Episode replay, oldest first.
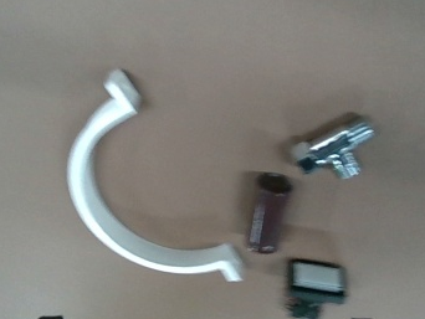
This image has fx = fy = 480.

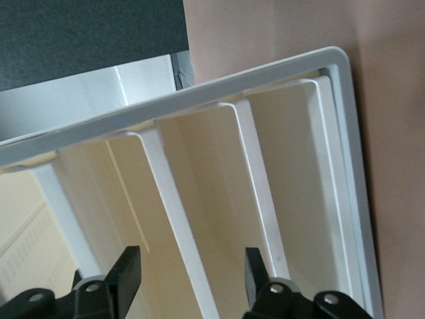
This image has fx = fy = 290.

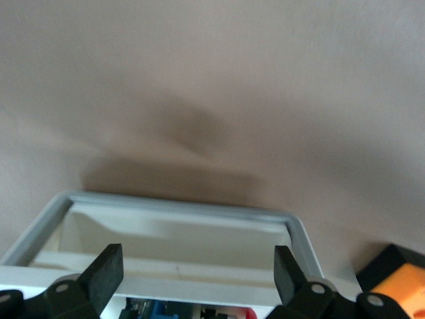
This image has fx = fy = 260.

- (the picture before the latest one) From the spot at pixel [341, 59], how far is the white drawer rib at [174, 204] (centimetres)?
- Measured in 3D, the distance from the spot at pixel [341, 59] to the white drawer rib at [174, 204] is 16 cm.
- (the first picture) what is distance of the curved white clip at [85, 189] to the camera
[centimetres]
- The depth of the curved white clip at [85, 189] is 39 cm.
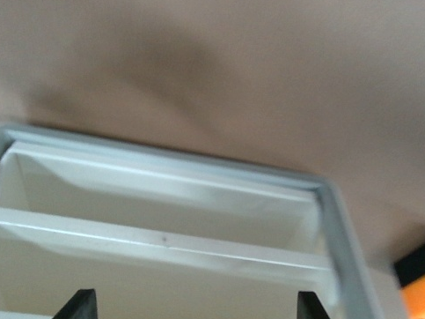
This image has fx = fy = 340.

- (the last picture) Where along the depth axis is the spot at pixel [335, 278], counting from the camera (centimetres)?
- The camera sees the spot at pixel [335, 278] at a depth of 23 cm.
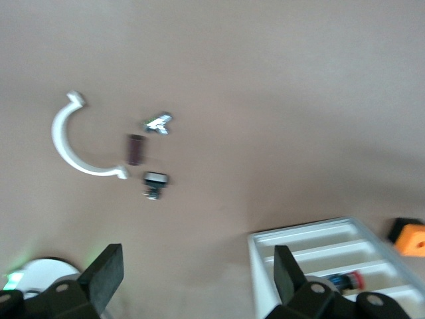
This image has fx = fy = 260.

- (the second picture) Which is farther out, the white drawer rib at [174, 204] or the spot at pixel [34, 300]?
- Of the white drawer rib at [174, 204] and the spot at pixel [34, 300], the one sitting further away is the white drawer rib at [174, 204].
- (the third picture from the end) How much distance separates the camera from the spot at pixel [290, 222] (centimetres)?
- The spot at pixel [290, 222] sits 30 cm from the camera.
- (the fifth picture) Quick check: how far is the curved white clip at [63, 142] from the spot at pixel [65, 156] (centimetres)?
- The distance from the curved white clip at [63, 142] to the spot at pixel [65, 156] is 3 cm.
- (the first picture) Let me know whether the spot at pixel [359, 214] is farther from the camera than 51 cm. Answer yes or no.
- no
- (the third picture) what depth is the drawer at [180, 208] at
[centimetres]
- The distance from the camera to the drawer at [180, 208] is 30 cm.
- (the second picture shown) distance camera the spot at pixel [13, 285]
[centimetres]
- The image puts the spot at pixel [13, 285] at a depth of 21 cm.
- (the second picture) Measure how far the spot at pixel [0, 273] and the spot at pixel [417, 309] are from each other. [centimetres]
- The spot at pixel [0, 273] and the spot at pixel [417, 309] are 32 cm apart.
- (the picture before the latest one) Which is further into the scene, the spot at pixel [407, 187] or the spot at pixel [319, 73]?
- Comparing the spot at pixel [319, 73] and the spot at pixel [407, 187], the more distant object is the spot at pixel [407, 187].
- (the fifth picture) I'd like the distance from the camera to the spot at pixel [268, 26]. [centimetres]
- The camera sees the spot at pixel [268, 26] at a depth of 49 cm.
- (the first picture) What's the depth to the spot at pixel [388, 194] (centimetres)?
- Looking through the camera, the spot at pixel [388, 194] is about 38 cm away.
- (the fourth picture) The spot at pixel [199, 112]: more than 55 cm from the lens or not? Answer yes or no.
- no
